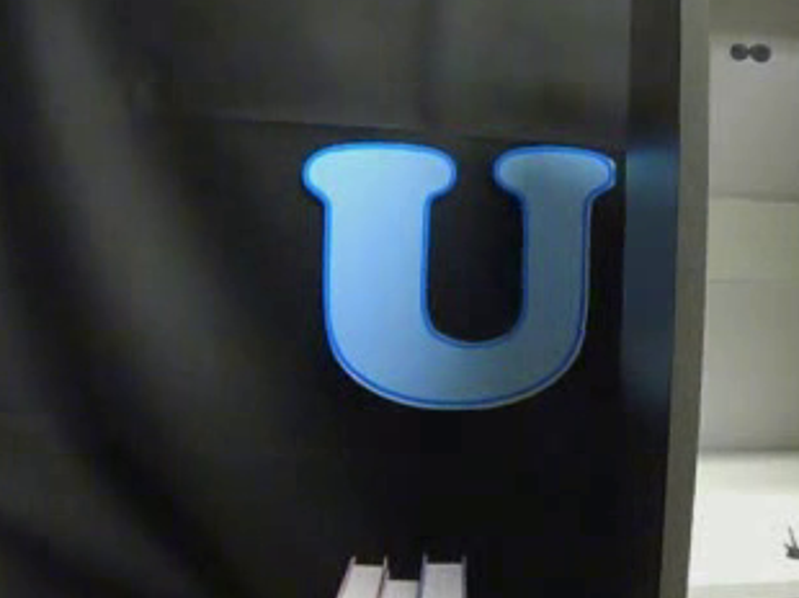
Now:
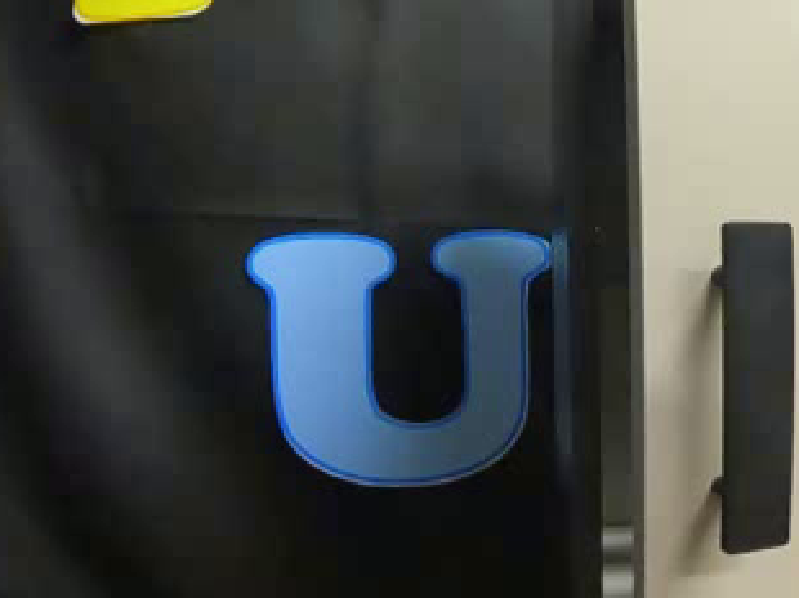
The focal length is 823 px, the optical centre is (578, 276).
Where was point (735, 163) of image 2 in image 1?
moved
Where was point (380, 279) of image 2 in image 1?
[439, 192]
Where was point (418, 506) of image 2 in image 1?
[471, 429]
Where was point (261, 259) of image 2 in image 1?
[318, 168]
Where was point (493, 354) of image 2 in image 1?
[553, 272]
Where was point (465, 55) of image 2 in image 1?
out of view
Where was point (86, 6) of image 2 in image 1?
out of view
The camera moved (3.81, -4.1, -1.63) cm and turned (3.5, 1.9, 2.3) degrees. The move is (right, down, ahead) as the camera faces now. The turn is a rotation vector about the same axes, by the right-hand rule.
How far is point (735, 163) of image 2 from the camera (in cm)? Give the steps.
Match in image 1: it moved, so can't triangulate
Depth ≈ 38.1 cm
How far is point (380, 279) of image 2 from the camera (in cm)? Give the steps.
Match in image 1: (439, 192)
Lens distortion: too large to triangulate
Depth ≈ 83.7 cm
